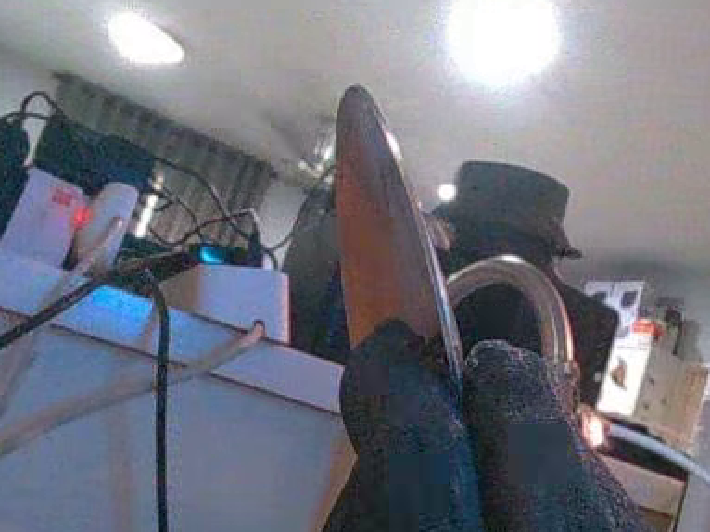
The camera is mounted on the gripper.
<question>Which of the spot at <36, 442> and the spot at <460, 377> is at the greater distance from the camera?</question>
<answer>the spot at <36, 442></answer>
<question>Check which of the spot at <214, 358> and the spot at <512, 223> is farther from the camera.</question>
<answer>the spot at <512, 223></answer>
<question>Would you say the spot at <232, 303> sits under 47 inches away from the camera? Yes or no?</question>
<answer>yes</answer>
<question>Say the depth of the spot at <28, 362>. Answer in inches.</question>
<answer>18.9 inches</answer>
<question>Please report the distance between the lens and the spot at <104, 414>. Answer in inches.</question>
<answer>19.8 inches</answer>
